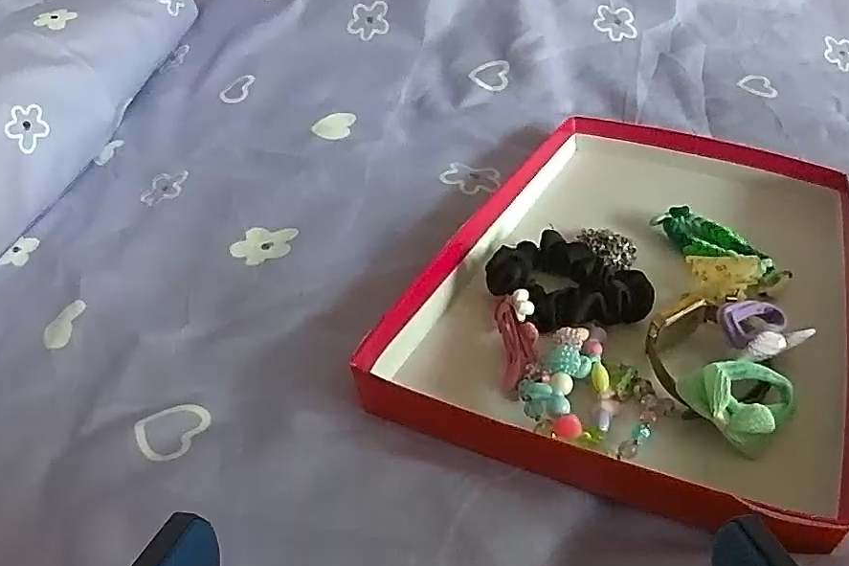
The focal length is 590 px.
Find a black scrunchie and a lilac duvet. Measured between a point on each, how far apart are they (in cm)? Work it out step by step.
Black scrunchie: pixel (607, 298), depth ≈ 27.9 cm
Lilac duvet: pixel (118, 86), depth ≈ 46.3 cm
Offset in the image plane ≈ 47.0 cm
Depth offset = 46.3 - 27.9 = 18.4 cm
Straight-line distance = sqrt(offset in the image plane^2 + depth offset^2) = sqrt(47.0^2 + 18.4^2) = 50.5 cm
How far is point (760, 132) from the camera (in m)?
0.41
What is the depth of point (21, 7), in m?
0.47
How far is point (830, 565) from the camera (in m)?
0.17
